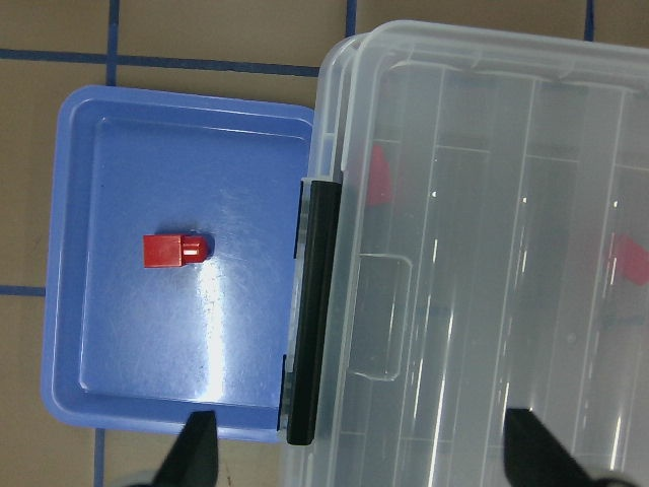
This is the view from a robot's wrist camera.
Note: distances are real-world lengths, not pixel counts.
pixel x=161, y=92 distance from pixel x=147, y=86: 3.7 cm
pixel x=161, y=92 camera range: 45.1 cm
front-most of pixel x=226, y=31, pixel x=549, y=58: Pixel x=549, y=58
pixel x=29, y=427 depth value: 48.9 cm
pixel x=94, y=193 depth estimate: 47.7 cm
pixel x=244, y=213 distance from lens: 48.3 cm
